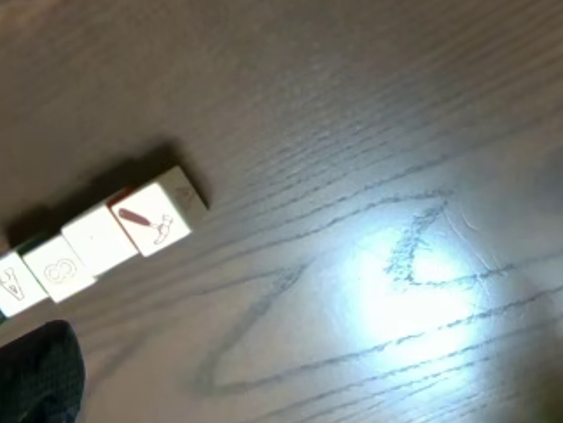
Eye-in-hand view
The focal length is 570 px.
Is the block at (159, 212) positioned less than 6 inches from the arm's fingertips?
No.
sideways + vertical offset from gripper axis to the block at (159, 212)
3.7 inches left / 2.6 inches down.
